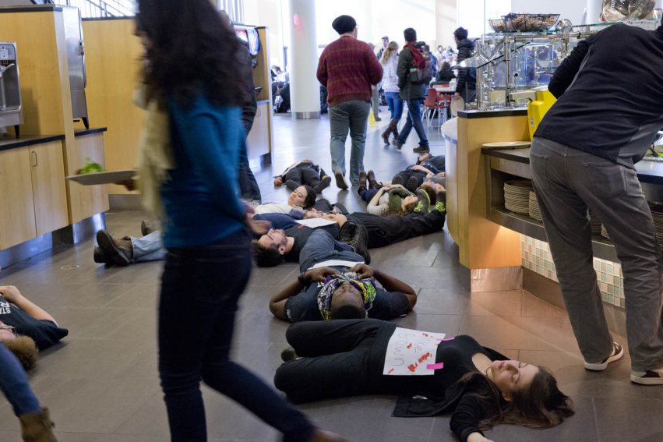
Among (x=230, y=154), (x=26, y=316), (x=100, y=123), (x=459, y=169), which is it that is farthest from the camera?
(x=100, y=123)

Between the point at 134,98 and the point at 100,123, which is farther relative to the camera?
the point at 100,123

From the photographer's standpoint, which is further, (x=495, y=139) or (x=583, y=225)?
(x=495, y=139)

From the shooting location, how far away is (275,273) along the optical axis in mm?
5334

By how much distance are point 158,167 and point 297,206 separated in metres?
4.65

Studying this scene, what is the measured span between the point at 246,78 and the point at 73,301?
3158mm

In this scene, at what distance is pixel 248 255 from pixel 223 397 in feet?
4.33

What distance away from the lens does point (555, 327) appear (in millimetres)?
4011

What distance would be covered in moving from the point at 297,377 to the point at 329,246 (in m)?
1.83

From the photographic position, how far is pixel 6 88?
6073 mm

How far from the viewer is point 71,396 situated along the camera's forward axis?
11.1 ft

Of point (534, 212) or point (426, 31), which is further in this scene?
point (426, 31)

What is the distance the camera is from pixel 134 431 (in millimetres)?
3000

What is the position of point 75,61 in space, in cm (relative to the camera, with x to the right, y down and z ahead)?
(-220, -137, 673)

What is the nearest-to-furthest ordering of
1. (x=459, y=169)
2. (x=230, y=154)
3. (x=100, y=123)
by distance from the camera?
(x=230, y=154), (x=459, y=169), (x=100, y=123)

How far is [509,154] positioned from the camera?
14.0 feet

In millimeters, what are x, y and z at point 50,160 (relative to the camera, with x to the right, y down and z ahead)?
(-2234, -477, 6229)

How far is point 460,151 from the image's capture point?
4.69 metres

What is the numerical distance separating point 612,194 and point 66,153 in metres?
4.74

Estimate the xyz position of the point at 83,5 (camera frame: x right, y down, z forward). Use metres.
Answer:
(-4.89, -4.26, 15.48)

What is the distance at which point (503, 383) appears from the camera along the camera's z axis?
2.91 metres

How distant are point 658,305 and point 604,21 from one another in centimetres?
217

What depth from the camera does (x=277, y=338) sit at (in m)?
3.99
